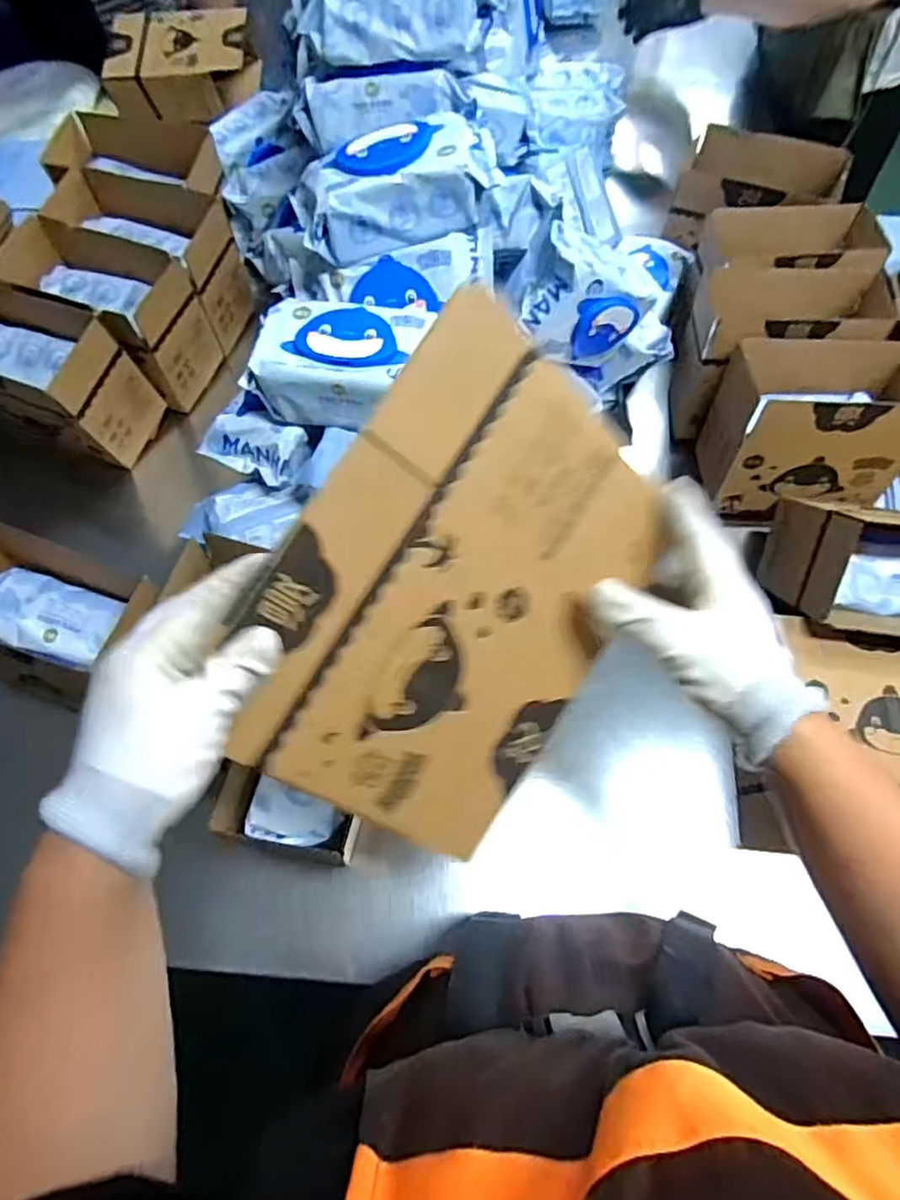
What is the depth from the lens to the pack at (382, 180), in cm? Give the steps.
Opposite edges: (298, 219), (495, 157)
True size parallel to the image plane ≈ 21.1 cm
Size in the image = √((495 − 298)² + (219 − 157)²) = 207 px
Focal length ≈ 660 px
Distance from the camera = focal length × true size ÷ size in the image = 660 × 21.1 ÷ 207 = 67.3 cm
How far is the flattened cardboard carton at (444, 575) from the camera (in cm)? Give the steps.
Opposite edges: (511, 313), (227, 759)
True size parallel to the image plane ≈ 31.4 cm
Size in the image = √((511 − 227)² + (759 − 313)²) = 529 px
Distance from the camera = focal length × true size ÷ size in the image = 660 × 31.4 ÷ 529 = 39.2 cm
